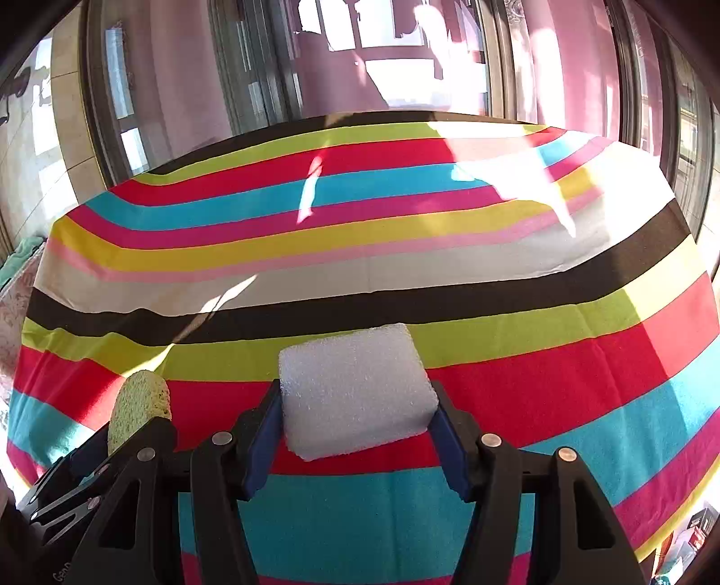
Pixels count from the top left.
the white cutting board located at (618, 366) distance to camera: White cutting board not visible
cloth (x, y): (405, 252)
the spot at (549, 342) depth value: 17 cm
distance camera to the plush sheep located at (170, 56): No plush sheep visible
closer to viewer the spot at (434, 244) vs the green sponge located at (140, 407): The green sponge located at (140, 407)
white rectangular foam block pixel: (356, 389)
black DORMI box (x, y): Not visible
